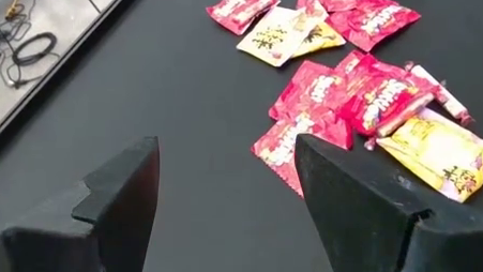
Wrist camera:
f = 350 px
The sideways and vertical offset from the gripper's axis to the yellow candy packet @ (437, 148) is 19.4 centimeters to the right and 8.7 centimeters down.
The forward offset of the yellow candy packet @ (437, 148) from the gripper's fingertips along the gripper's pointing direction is 15.9 centimeters.
